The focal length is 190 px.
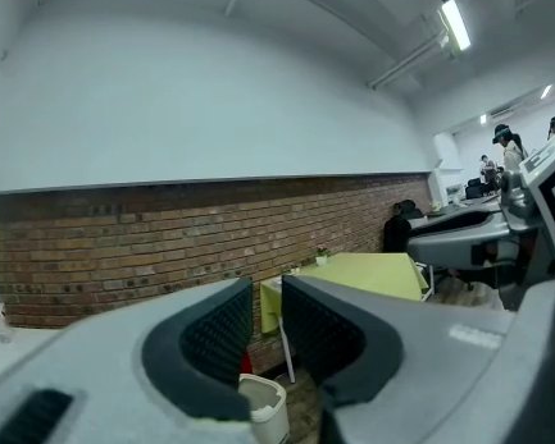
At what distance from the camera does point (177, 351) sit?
53 millimetres

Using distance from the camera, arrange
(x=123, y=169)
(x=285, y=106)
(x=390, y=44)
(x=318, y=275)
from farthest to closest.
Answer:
(x=390, y=44) > (x=285, y=106) > (x=318, y=275) > (x=123, y=169)

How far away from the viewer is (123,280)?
85.6 centimetres

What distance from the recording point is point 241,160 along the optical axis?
1.119 meters

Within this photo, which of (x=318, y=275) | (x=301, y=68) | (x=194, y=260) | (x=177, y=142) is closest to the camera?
(x=177, y=142)

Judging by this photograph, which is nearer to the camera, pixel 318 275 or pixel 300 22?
pixel 318 275

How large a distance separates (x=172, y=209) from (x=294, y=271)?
864mm

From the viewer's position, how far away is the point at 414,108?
3.139 m

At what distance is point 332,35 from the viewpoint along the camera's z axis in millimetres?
1615

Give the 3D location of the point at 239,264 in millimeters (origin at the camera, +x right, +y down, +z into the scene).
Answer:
(-237, 270, 1214)

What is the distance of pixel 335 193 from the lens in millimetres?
1743

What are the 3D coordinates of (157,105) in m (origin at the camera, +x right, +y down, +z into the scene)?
(-0.685, -0.645, 0.848)

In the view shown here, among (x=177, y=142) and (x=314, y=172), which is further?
(x=314, y=172)

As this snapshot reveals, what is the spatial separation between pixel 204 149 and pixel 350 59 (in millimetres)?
2581

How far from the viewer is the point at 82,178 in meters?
0.653

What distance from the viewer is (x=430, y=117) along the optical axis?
117.53 inches

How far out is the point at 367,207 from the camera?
200.3cm

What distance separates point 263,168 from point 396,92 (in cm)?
362.7

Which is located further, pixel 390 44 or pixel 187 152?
pixel 390 44

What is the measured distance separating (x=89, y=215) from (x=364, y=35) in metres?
3.185

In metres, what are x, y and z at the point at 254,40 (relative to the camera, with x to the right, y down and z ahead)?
(-0.175, -1.604, 1.253)

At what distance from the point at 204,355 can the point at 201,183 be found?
46.12 inches

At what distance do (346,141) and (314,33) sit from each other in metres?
1.374
